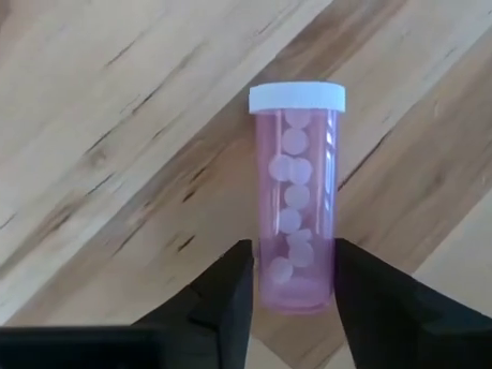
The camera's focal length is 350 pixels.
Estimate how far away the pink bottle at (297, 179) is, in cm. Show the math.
Physical size ≈ 6.8 cm
Opposite edges: (297, 82), (297, 312)
Size in the image = 312 − 82 = 230 px
Distance from the camera = focal length × physical size ÷ size in the image = 350 × 6.8 ÷ 230 = 10.3 cm
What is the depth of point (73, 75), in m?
0.100
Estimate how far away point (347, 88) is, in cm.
11.5
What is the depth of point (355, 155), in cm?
11.8
